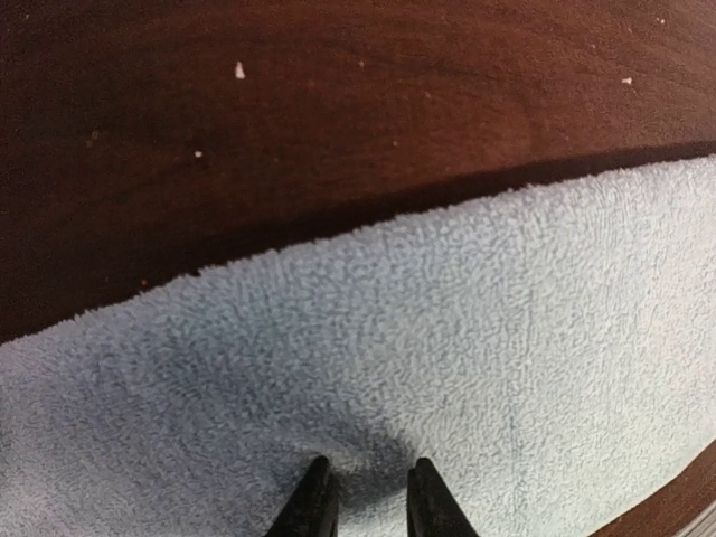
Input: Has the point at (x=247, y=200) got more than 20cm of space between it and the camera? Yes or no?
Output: no
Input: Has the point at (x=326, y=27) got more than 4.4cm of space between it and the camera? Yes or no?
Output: yes
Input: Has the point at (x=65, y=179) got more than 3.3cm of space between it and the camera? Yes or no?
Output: yes
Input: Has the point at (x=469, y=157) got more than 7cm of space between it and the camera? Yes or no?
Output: yes
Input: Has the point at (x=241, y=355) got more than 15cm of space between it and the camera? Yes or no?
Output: no
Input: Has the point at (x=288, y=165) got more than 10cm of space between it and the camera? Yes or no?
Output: no
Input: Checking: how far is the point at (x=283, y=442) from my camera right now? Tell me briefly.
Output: The point at (x=283, y=442) sits about 8.8cm away.
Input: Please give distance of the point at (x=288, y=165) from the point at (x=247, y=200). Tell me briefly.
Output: About 1.2cm, straight-line.
